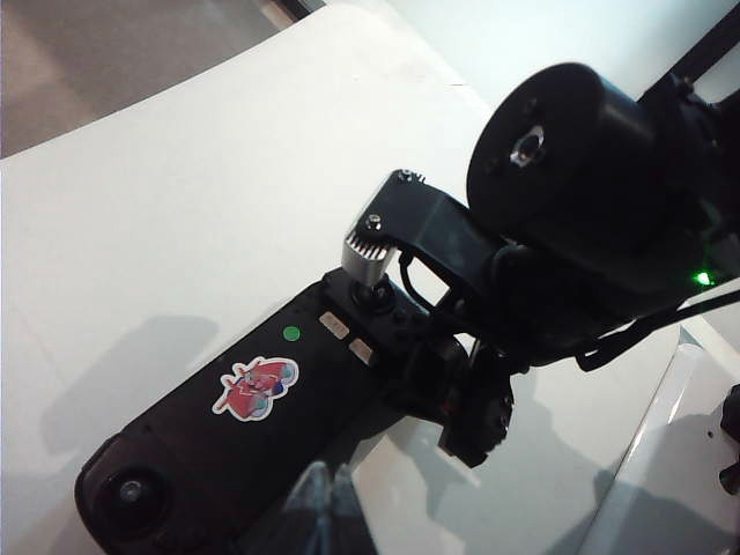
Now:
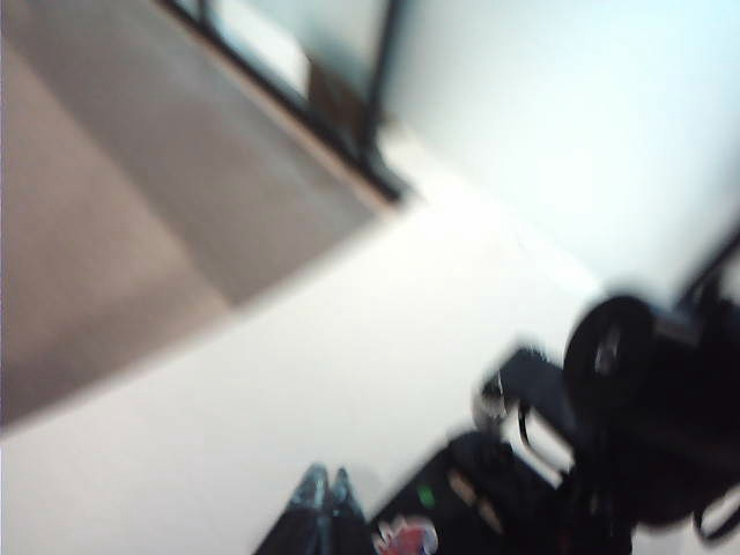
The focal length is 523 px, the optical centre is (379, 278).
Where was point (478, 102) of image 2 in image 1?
out of view
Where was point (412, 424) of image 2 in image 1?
[301, 260]
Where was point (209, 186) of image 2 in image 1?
out of view
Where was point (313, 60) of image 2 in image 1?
out of view
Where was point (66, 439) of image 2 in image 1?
out of view
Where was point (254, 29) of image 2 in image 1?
out of view
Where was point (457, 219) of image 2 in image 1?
[372, 26]
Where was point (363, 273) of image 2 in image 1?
[251, 79]
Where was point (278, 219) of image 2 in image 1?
[168, 30]
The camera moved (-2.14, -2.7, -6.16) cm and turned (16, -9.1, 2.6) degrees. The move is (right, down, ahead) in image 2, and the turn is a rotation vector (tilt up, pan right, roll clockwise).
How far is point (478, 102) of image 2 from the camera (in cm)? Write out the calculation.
Same point in image 1: out of view, so can't triangulate
Depth ≈ 141.8 cm
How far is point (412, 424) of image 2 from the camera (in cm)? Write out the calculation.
Same point in image 1: (301, 260)
Lens distortion: small
With the camera's turn undone = (301, 260) rotated by (-16, 9.1, -2.6) degrees = (387, 410)
Disparity in x = 387 - 412 = -25 px
Pixels from centre = 387 - 379 = 8 px
Depth = (focal length × move right - pixels from centre × move ahead) / disparity = (523 × (-2.14) - 8 × (-6.16)) / (-25) = (-1119.22 - (-49.28)) / (-25) = -1069.94 / (-25) = 42.8 cm
